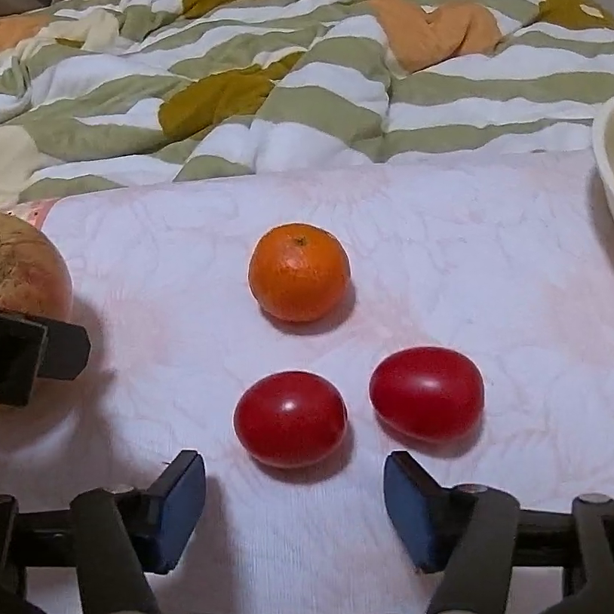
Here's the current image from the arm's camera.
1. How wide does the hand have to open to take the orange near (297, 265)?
About 3.6 cm.
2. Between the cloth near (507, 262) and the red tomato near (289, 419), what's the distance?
About 12.0 cm.
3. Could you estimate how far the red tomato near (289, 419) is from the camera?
About 15.8 cm.
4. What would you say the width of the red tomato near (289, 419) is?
About 3.3 cm.
